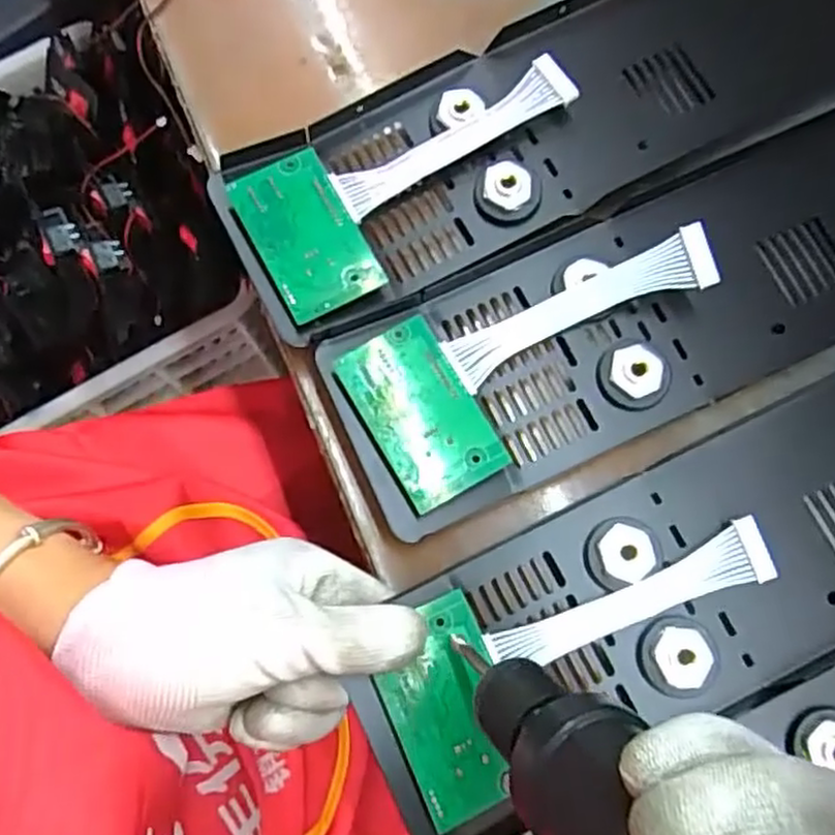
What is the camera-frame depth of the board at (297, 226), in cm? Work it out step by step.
Opposite edges: (267, 164), (344, 306)
Real span parallel to the image plane ≈ 7.2 cm
Span in the image = sqrt((344 - 267)^2 + (306 - 164)^2) = 162 px
Focal length ≈ 730 px
Distance = focal length * real span / span in the image = 730 * 7.2 / 162 = 32.4 cm
